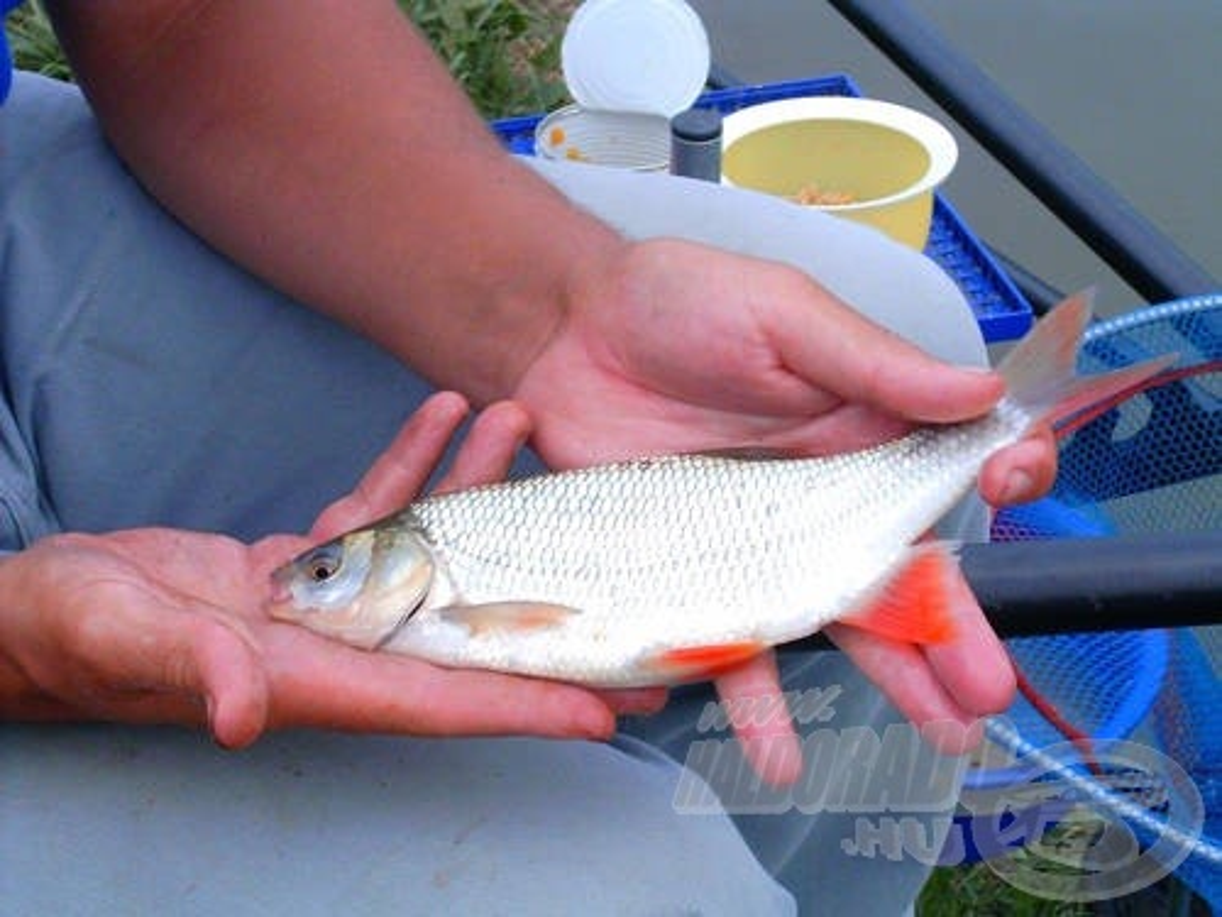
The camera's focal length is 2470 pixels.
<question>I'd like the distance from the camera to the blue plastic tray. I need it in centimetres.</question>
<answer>Around 124.4cm.</answer>
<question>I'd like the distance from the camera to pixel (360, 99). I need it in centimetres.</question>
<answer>Around 91.1cm.</answer>
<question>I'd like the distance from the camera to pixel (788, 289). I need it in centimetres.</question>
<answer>Around 82.7cm.</answer>
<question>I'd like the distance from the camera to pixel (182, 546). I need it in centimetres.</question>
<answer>Around 79.8cm.</answer>
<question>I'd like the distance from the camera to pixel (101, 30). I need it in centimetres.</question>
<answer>Around 89.3cm.</answer>
